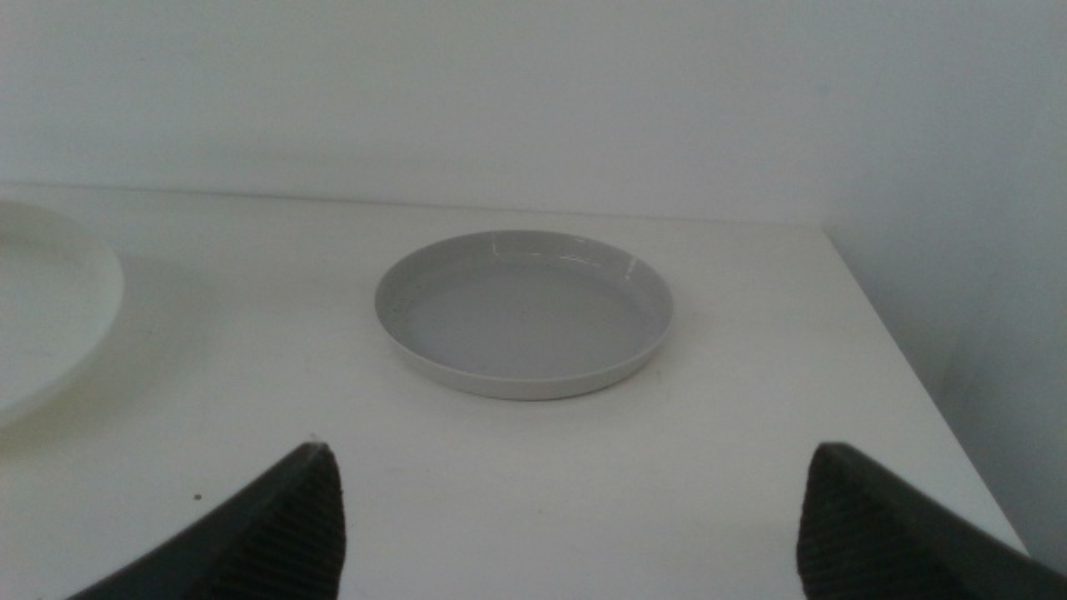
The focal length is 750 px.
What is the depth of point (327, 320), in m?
0.47
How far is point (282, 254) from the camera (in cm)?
54.7
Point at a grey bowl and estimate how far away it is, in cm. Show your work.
Pixel: (524, 314)
Edge pixels: (377, 315), (672, 315)
Size in pixels = 672 − 377 = 295 px
Physical size ≈ 17.9 cm
Depth = focal length × physical size ÷ size in pixels = 750 × 17.9 ÷ 295 = 45.5 cm
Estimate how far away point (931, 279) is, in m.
0.64
